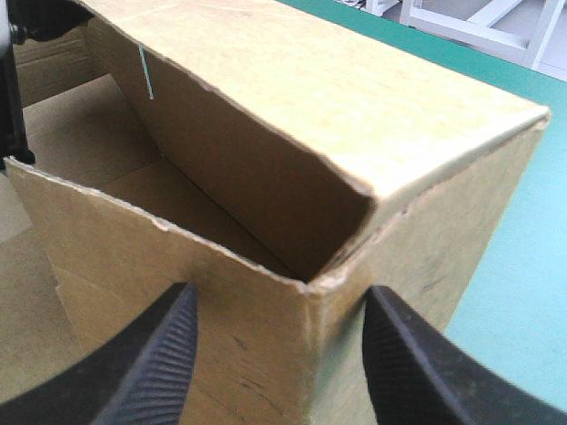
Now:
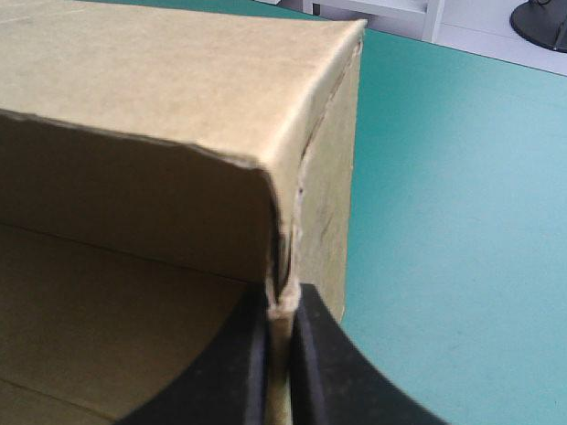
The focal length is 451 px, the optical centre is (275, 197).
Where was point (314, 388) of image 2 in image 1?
on the gripper
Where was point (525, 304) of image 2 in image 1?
out of view
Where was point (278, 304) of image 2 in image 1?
moved
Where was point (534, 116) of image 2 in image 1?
out of view
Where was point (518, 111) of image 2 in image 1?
out of view
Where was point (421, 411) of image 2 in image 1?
on the gripper
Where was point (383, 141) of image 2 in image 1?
hidden
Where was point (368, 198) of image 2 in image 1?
hidden
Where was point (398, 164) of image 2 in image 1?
hidden
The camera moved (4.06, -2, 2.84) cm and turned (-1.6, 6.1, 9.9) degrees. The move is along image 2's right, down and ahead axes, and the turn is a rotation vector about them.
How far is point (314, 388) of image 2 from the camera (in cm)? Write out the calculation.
Same point in image 1: it moves with the camera, so can't triangulate
Estimated depth ≈ 7.3 cm
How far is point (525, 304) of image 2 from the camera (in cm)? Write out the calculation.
Same point in image 1: out of view, so can't triangulate
Estimated depth ≈ 27.5 cm
